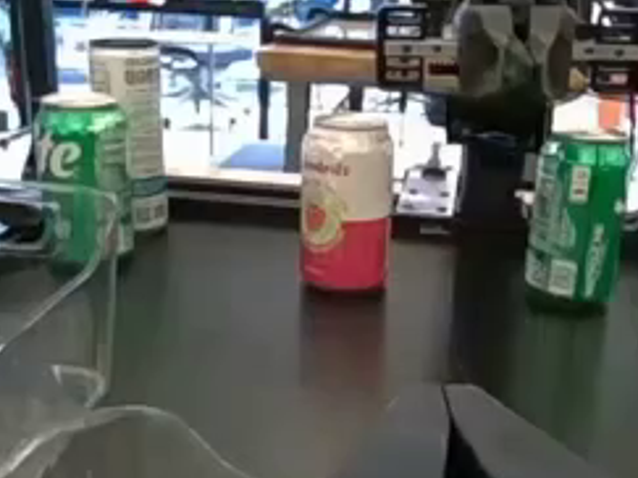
The spot at pixel (x=452, y=334) is how far from the camera? Use cm.
46.8
Estimate the camera's range to the spot at pixel (x=284, y=405). Use cm.
39.9
Give me the range from the camera to the spot at pixel (x=321, y=263). Use cm.
51.5
What's the length of the vector from the spot at pixel (x=347, y=182) to the spot at pixel (x=452, y=334)? Use cm.
10.7
Under 30 cm from the camera, the spot at pixel (x=615, y=87)? True or false?
false
Is the camera more than 30 cm away from the spot at pixel (x=334, y=426)? True or false?
true
From where this photo was taken, how far away is the spot at pixel (x=347, y=182)? Use cm.
49.8
